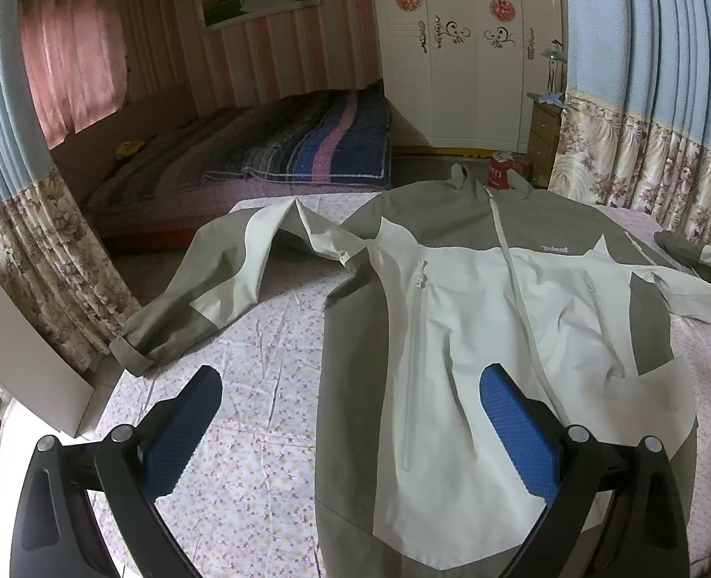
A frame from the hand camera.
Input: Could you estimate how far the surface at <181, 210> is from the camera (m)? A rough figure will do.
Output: 1.54 m
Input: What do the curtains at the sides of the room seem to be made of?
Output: They seem to be made of fabric.
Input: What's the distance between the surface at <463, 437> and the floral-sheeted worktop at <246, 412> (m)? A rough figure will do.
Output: 0.22 m
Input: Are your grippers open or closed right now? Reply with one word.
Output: Open
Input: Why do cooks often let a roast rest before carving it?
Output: Resting helps the meat hold on to its juices when it is cut.
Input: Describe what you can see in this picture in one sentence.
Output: A grey-green and off-white jacket is spread out on a floral-covered surface in front of two grippers, with a bed, curtains and a white wardrobe in the background.
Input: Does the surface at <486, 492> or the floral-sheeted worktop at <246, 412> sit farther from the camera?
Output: The floral-sheeted worktop at <246, 412>
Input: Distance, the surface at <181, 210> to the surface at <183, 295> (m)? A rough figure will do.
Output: 1.46 m
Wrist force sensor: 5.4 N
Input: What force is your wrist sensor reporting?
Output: My wrist sensor is reporting 5.4 N.
